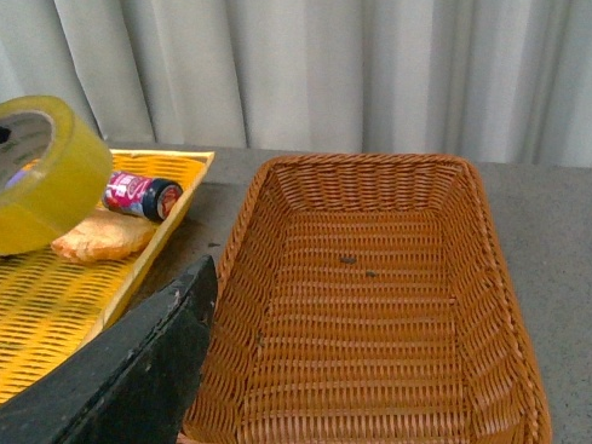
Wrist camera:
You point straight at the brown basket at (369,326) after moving 0.2 in left and 10.3 in down.
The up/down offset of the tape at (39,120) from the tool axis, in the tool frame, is 2.8 in down.
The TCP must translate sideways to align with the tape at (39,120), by 9.2 in left.
